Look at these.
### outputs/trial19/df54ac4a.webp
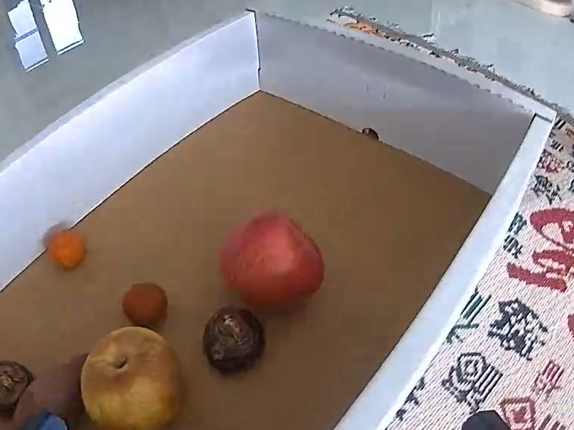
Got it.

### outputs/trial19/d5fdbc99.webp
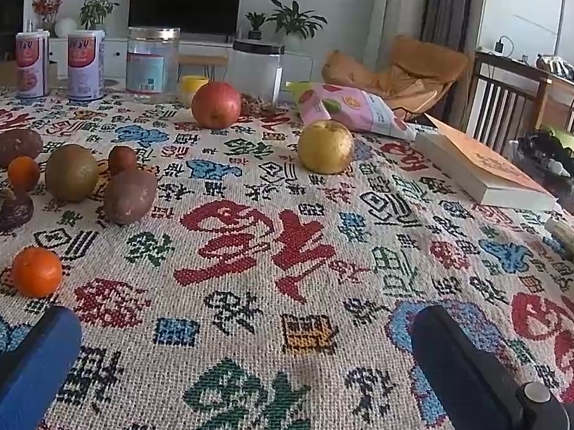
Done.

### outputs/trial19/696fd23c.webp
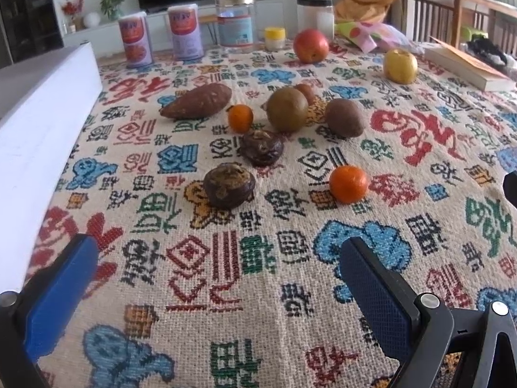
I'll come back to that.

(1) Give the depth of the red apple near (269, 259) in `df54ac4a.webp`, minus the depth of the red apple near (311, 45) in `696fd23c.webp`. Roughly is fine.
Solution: -8 in
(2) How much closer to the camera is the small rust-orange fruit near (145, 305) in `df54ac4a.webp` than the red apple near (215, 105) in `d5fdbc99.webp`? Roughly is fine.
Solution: 8 in
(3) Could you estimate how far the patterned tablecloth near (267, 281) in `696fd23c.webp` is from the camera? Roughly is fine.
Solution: roughly 7 in
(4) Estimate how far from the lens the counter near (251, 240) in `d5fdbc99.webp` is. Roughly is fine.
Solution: roughly 12 in
